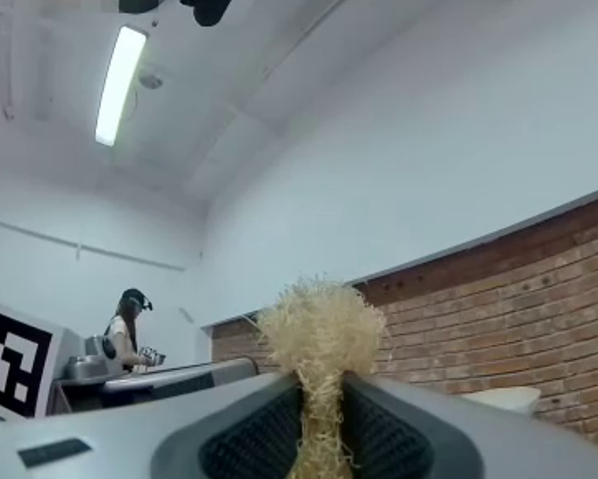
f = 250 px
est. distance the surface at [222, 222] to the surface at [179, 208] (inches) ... 32
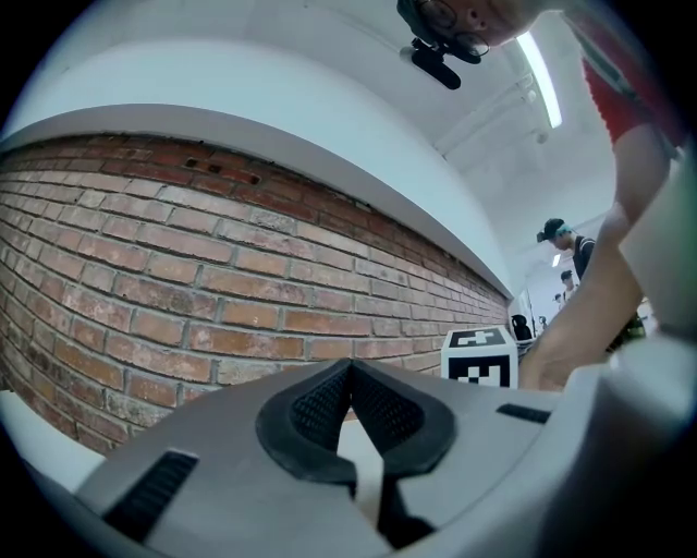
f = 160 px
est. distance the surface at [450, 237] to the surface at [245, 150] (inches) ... 34
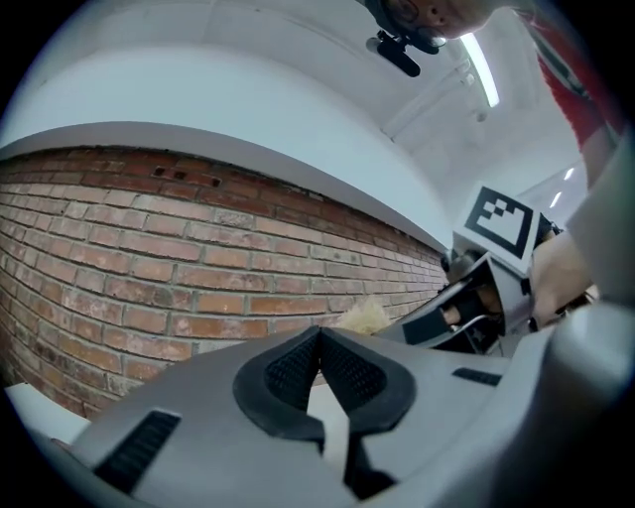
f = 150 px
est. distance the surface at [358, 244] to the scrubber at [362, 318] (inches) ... 22
